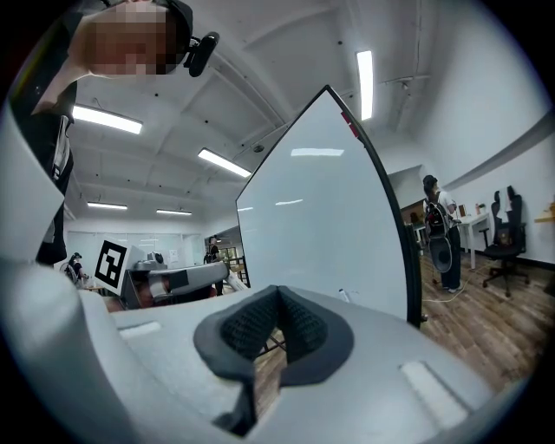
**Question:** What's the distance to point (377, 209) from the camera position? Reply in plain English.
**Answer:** Point (377, 209) has a depth from the camera of 30.8 centimetres.

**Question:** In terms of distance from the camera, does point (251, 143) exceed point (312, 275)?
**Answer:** yep

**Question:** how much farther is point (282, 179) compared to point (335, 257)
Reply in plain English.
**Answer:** The offset in depth of point (282, 179) relative to point (335, 257) is 22.0 centimetres.

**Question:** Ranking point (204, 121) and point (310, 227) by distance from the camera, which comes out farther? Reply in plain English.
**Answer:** Of point (204, 121) and point (310, 227), the one farther from the camera is point (204, 121).

